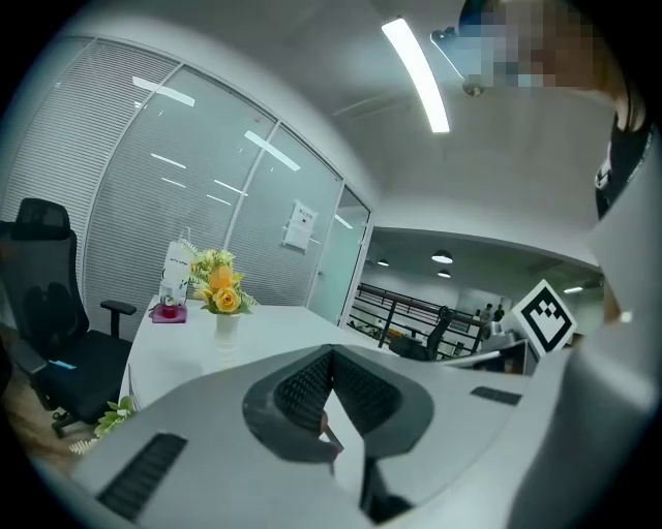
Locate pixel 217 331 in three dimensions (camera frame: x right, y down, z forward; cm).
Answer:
(-25.3, 15.0, 28.9)

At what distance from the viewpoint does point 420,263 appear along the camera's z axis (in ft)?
17.884

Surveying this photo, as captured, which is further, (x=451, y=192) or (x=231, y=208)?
(x=451, y=192)

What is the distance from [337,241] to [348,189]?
825 millimetres

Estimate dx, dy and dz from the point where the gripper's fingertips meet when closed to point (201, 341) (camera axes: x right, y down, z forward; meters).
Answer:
(-0.450, 0.210, 0.299)

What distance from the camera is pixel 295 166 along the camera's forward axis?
1.508 meters

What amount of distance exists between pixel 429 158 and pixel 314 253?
295.3 cm

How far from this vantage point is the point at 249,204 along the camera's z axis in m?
1.251

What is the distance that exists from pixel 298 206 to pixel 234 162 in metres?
0.773

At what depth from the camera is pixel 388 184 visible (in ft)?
9.561

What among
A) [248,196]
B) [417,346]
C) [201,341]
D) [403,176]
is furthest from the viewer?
[403,176]

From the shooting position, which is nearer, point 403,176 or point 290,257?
point 290,257

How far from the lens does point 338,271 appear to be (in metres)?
2.545

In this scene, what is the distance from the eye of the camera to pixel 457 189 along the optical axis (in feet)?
6.672

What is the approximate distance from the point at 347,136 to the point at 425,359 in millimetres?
3160

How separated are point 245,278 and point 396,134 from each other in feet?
11.334

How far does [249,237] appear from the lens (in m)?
1.311

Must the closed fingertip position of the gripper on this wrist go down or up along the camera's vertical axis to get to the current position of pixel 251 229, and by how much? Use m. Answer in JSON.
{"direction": "up", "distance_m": 0.370}

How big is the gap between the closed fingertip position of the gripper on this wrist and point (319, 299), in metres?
2.491

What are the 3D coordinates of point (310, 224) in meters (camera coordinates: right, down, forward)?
(-0.239, -0.479, 1.821)

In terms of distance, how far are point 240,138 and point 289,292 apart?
64.19 inches

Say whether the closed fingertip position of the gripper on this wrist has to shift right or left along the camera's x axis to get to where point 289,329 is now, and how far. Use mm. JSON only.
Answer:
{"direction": "left", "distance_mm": 227}

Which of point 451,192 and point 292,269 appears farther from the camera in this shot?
point 451,192

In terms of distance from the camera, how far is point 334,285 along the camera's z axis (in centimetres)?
256.8

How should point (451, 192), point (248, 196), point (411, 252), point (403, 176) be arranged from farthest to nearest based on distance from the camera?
point (411, 252) → point (403, 176) → point (451, 192) → point (248, 196)

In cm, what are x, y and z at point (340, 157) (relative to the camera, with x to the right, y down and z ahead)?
(14.5, -155.9, 200.0)

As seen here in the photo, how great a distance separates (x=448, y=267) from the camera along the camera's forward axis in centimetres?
481.4
